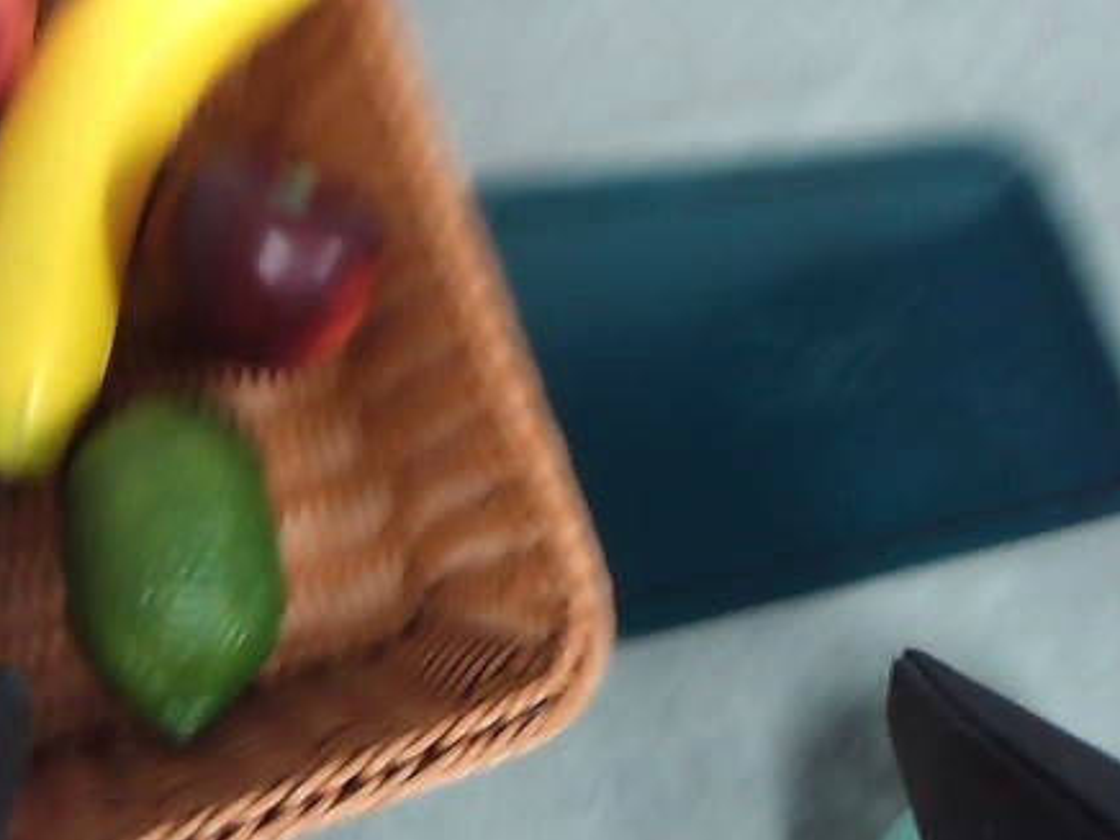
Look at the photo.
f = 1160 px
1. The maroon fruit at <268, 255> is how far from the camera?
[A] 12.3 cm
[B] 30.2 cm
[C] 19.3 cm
B
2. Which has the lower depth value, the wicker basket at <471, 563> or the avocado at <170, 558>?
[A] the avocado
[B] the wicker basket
A
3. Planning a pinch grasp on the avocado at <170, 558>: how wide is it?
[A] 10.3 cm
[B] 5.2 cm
B
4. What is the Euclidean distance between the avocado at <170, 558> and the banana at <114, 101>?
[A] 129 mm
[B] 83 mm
A
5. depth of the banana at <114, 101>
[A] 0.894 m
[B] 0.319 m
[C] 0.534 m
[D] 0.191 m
B
